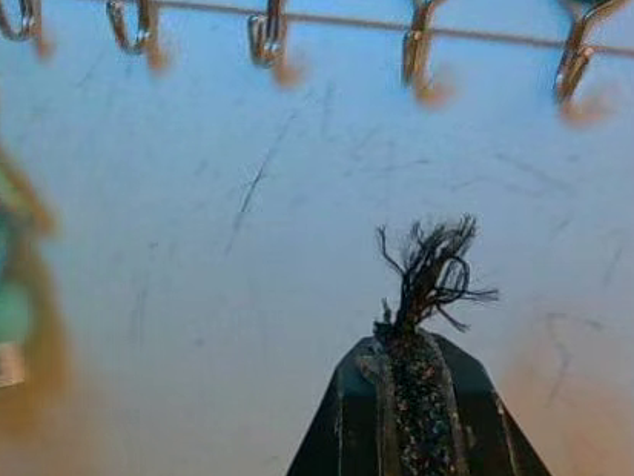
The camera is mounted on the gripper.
Operator: Assess if pixel (263, 49) is at a larger distance from the camera than pixel (34, 475). Answer yes or no.
Robot: no
Operator: Order pixel (593, 346) and pixel (34, 60) by distance to the camera: which is closest?
Robot: pixel (593, 346)
Operator: Please report the distance between the lens and pixel (148, 160). Give it in centimetres.
Robot: approximately 20.9 cm
Operator: 10 cm — is pixel (558, 168) closer than that to the camera? Answer yes or no.
Robot: no
